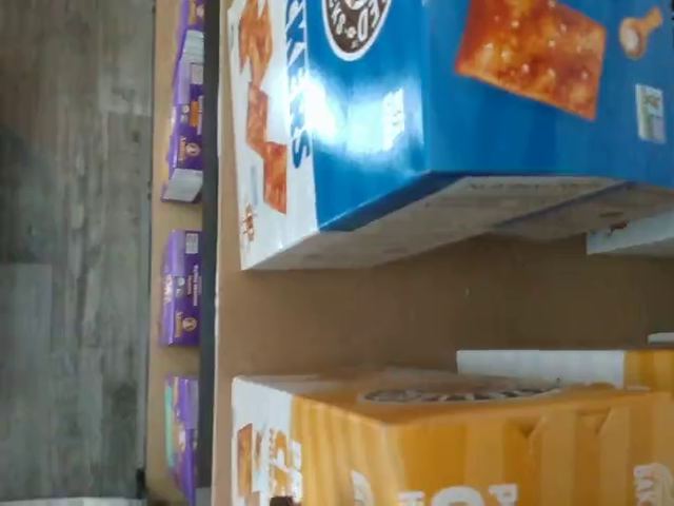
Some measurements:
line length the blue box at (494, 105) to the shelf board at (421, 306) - 9.3 inches
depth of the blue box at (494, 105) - 5.4 inches
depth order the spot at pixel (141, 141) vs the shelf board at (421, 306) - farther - the spot at pixel (141, 141)
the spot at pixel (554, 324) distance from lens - 15.4 inches
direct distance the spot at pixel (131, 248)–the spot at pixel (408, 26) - 36.9 inches
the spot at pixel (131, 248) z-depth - 39.9 inches
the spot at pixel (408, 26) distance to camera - 5.7 inches
